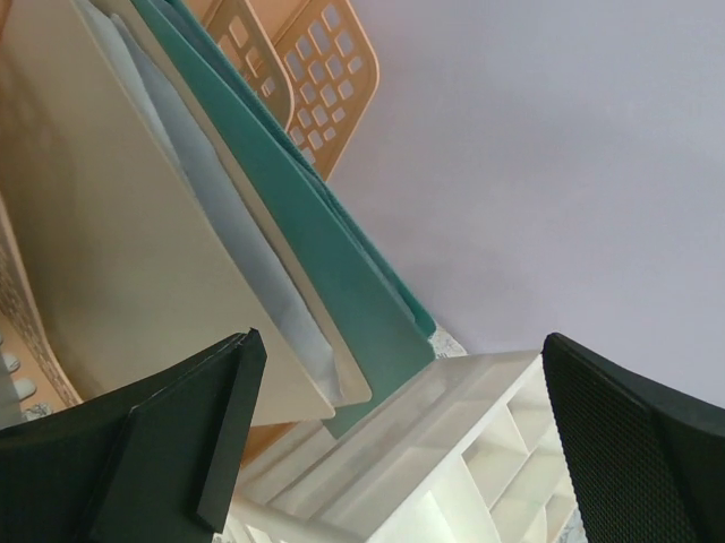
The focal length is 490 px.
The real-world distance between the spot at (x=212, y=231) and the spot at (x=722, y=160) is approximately 362 mm.
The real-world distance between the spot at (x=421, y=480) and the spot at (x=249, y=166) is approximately 219 mm.
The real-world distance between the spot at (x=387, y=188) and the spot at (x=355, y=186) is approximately 43 mm.
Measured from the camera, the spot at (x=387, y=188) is 543 mm away.
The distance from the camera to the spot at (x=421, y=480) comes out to 308 mm.
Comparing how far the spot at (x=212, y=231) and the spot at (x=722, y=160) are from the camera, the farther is the spot at (x=722, y=160).
